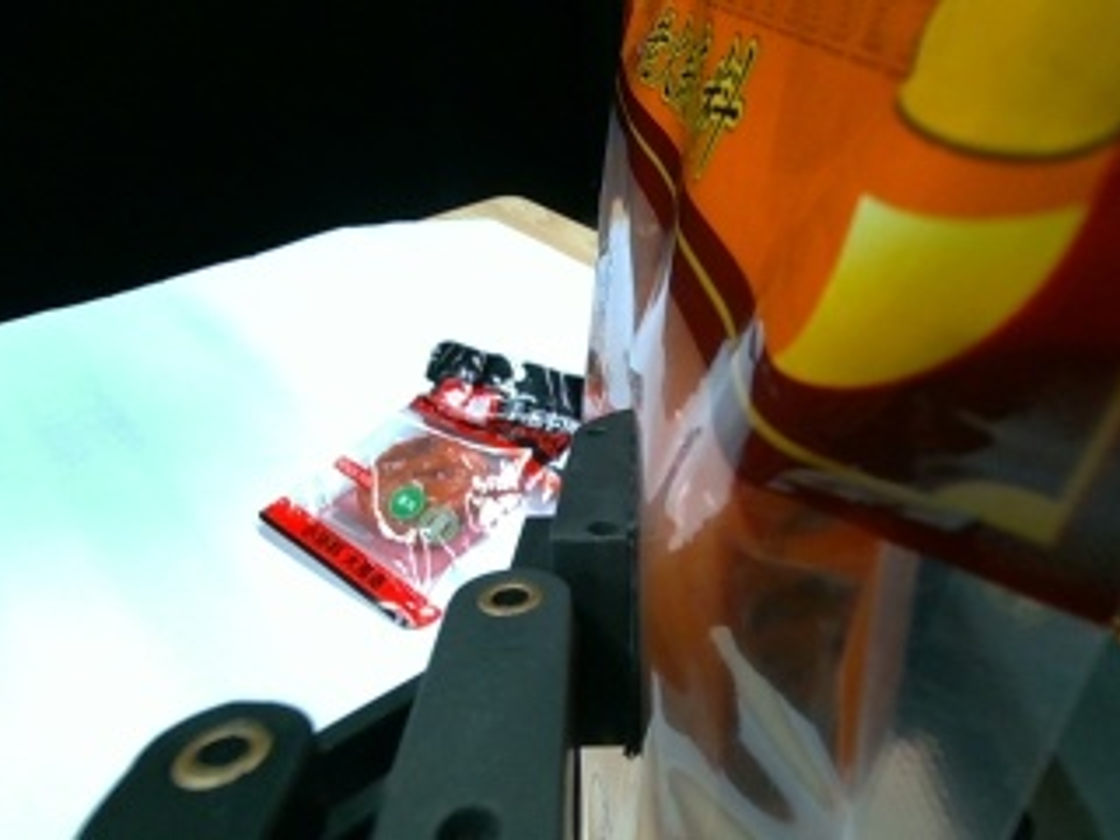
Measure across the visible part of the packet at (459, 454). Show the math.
Actual size ~ 14.7 cm
Endpoints: (339, 575), (547, 367)
Size in the image = sqrt((547 - 339)**2 + (575 - 367)**2) = 294 px
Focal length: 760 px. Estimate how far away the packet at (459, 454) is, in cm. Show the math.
Depth = focal length * actual size / size in the image = 760 * 14.7 / 294 = 38.0 cm
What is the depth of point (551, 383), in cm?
40.7
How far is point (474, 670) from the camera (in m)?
0.07
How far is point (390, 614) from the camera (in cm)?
32.4
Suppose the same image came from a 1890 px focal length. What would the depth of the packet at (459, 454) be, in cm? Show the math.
Depth = focal length * actual size / size in the image = 1890 * 14.7 / 294 = 94.5 cm
